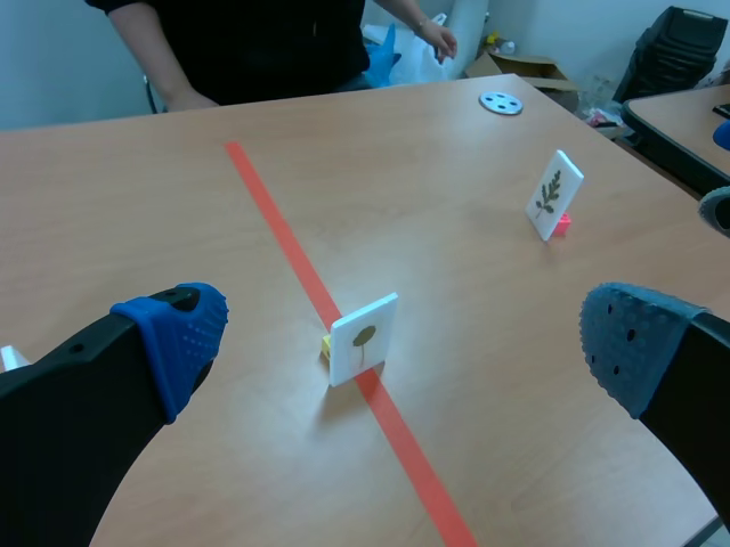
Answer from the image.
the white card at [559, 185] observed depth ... 0.504 m
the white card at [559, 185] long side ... 0.087 m
